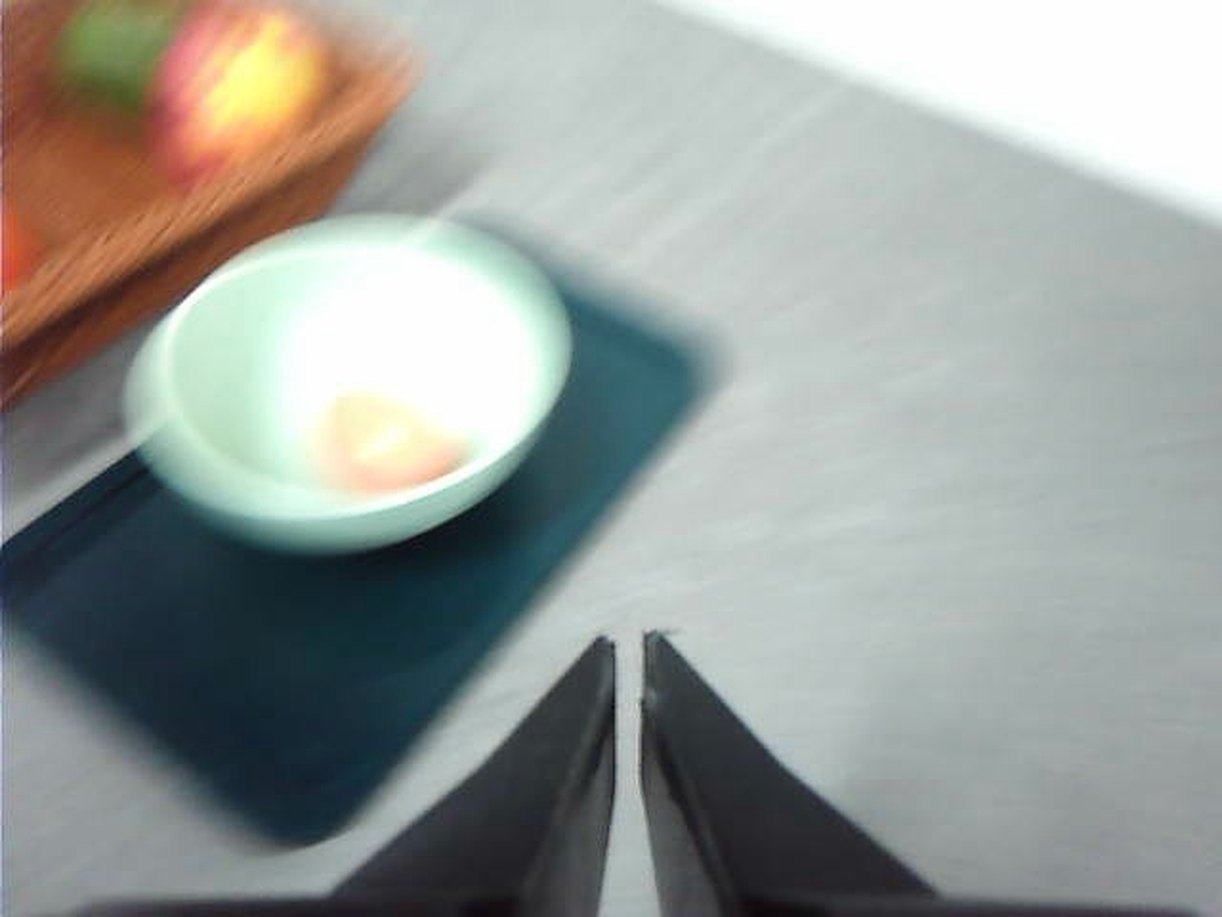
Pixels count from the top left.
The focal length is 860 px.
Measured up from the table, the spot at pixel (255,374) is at 3.1cm.
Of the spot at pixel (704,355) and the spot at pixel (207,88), the spot at pixel (207,88) is higher.
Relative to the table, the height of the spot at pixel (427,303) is 5.5cm.
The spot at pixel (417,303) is 5.4cm above the table.
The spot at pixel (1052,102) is 3.8cm above the table.
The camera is 28.7cm above the table.
